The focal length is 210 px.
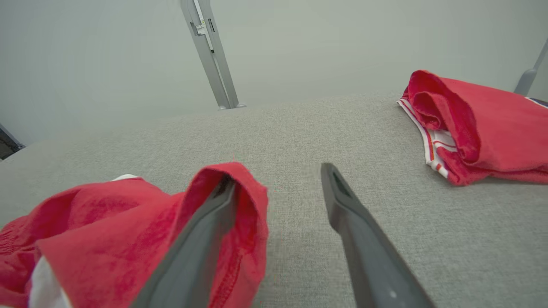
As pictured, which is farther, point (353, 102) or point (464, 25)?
point (464, 25)

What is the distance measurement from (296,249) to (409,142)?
0.184m

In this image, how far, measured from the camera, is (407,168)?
21.6 centimetres

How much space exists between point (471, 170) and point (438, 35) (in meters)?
0.588

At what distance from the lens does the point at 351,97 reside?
0.384 meters

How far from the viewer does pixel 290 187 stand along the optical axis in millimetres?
220

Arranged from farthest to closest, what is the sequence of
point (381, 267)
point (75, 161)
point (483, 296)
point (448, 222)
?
point (75, 161), point (448, 222), point (483, 296), point (381, 267)

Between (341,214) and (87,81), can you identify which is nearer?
(341,214)

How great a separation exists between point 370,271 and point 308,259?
113 mm

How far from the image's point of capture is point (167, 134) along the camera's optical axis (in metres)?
0.364

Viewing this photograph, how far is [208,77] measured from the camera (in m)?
0.691

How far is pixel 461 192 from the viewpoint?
18.5 centimetres

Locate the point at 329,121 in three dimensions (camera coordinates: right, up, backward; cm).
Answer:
(8.4, 4.6, -31.0)

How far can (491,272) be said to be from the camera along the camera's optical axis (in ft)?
0.446

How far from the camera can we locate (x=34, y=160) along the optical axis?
15.46 inches

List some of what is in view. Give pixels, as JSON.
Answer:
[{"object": "red cloth", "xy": [107, 231]}]

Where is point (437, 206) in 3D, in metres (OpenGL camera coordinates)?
(0.142, -0.047, -0.178)

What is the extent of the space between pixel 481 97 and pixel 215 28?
0.619 m
